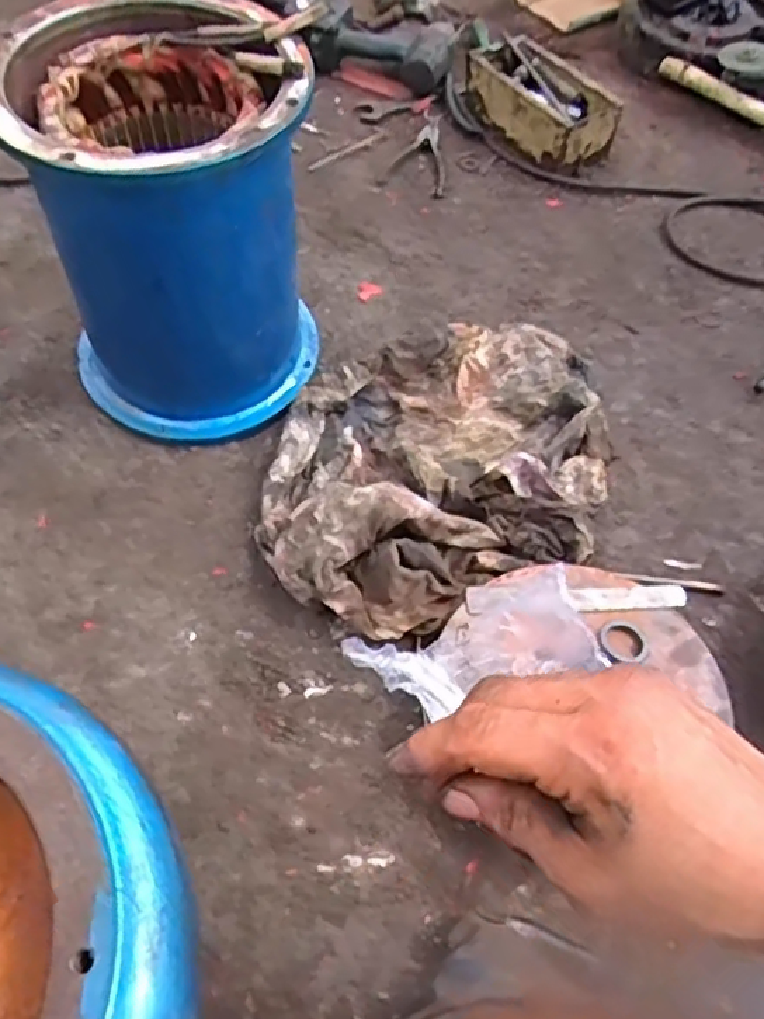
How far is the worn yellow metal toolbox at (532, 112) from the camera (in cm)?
110.7
